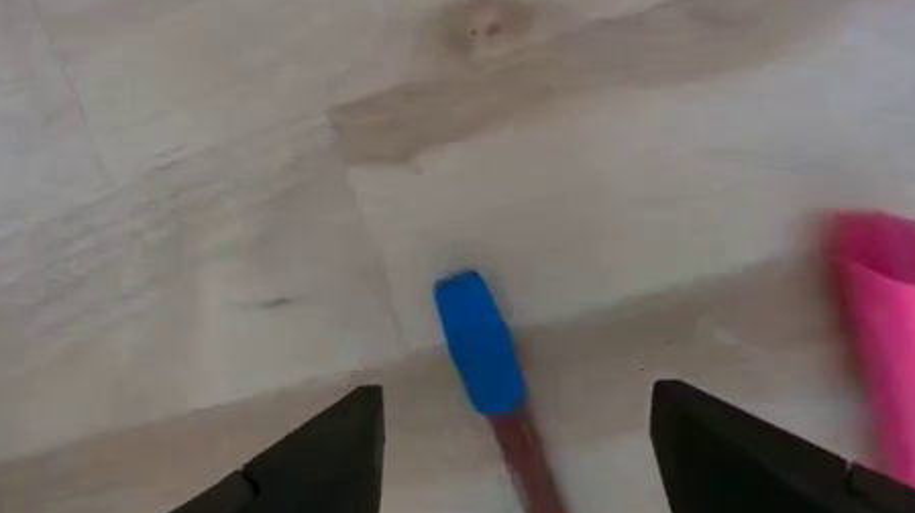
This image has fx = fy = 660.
In a swap of the blue cap at column 479, row 340 and the pink pen at column 907, row 340, is the blue cap at column 479, row 340's trip across the image toward the right or left?
[a] left
[b] right
[b]
In the camera view, does sliding the blue cap at column 479, row 340 away from the pink pen at column 907, row 340 mean moving it left or right?
[a] left
[b] right
[a]
